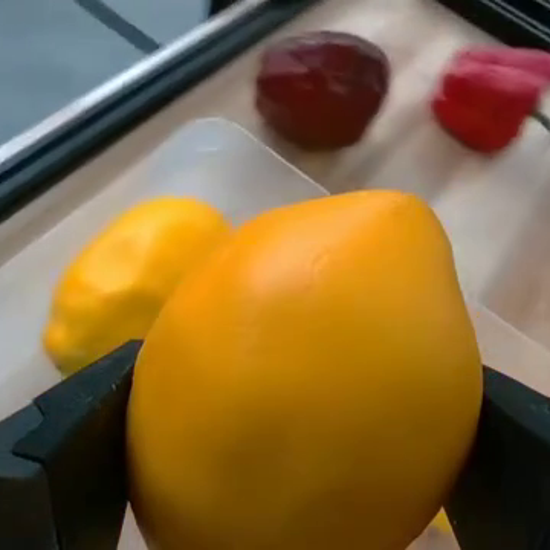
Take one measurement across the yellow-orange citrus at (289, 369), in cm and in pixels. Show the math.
Actual size ~ 5.5 cm
Opposite edges: (135, 369), (482, 369)
Size in the image = 482 - 135 = 347 px
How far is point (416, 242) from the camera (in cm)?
7.8
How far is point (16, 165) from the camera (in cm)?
28.3
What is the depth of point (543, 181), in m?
0.378
